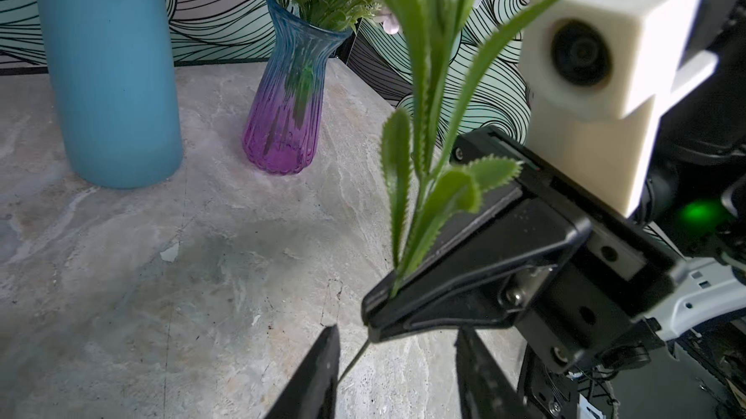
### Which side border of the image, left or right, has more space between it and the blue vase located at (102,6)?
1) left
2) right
2)

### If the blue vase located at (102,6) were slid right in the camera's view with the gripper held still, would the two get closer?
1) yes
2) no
1)

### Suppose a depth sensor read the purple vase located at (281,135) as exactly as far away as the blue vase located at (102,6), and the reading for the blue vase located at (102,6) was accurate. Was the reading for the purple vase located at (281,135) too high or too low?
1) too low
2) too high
1)

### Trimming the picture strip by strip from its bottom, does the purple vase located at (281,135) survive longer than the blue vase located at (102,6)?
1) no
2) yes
1)

